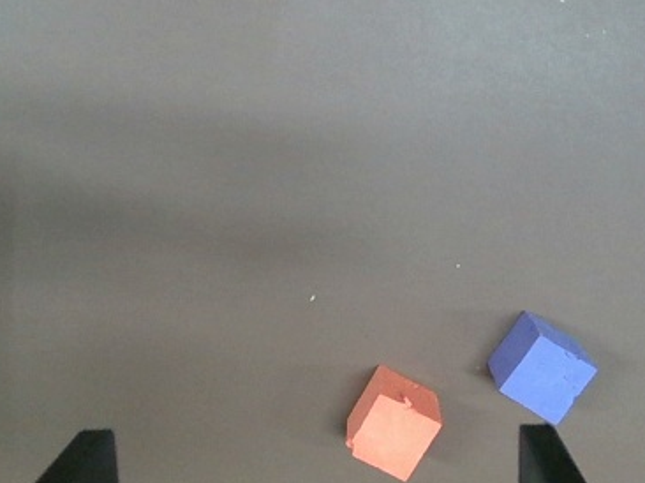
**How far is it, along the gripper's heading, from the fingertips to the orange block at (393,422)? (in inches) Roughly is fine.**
15 in

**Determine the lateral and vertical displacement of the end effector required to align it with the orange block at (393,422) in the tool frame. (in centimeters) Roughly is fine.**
right by 4 cm, down by 18 cm

